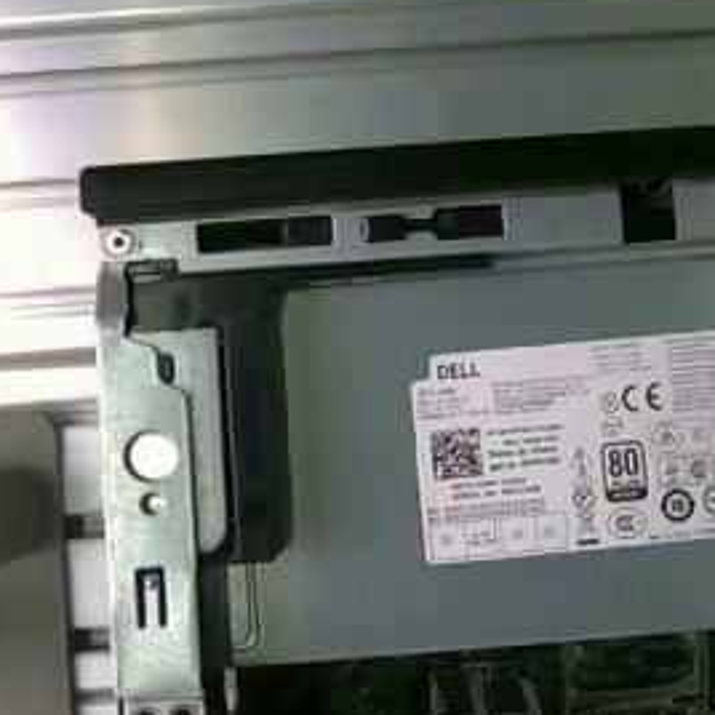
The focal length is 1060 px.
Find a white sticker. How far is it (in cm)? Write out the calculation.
Location: (649, 438)
Edge pixels: (594, 343), (613, 548)
Span in the image = √((613 − 594)² + (548 − 343)²) = 206 px
Physical span ≈ 4.2 cm
Depth = focal length × physical span ÷ span in the image = 1060 × 4.2 ÷ 206 = 21.6 cm
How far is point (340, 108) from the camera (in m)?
0.380
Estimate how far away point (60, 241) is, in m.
0.375
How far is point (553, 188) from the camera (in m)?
0.209
